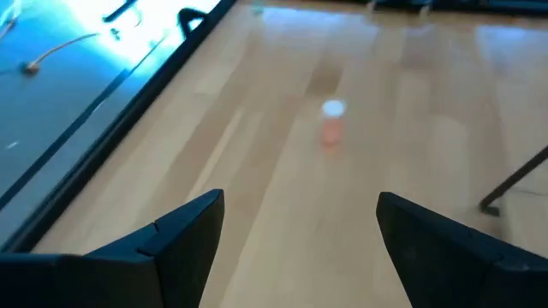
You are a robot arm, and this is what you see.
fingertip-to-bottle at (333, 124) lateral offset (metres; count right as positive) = 0.062
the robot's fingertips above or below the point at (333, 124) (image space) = below
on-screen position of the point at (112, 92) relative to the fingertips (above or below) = above
